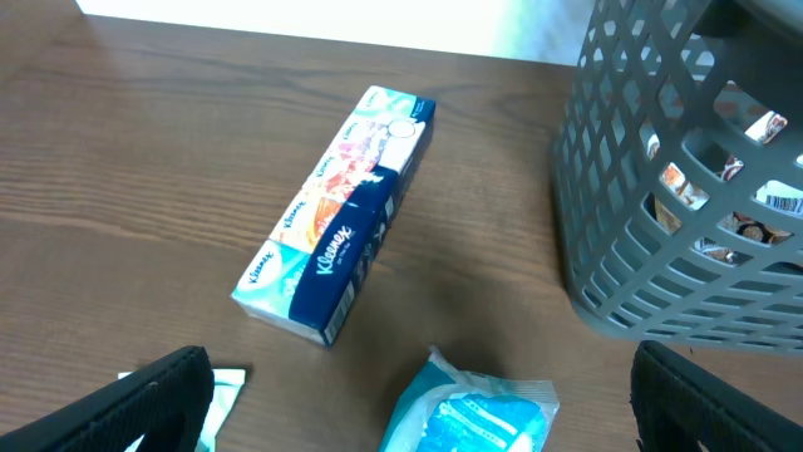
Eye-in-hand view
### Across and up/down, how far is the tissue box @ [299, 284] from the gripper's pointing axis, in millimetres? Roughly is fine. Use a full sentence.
It's 77 mm left and 98 mm down in the gripper's frame.

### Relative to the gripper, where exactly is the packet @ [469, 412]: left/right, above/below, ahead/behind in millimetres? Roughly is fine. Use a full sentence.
To touch the packet @ [469, 412], the robot must shift its gripper 40 mm right, 134 mm down and 98 mm forward.

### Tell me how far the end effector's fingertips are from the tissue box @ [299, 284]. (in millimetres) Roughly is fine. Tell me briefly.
Distance from the fingertips to the tissue box: 220 mm.

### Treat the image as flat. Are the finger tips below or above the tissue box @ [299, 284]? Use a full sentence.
The finger tips appear below the tissue box @ [299, 284] in the image.

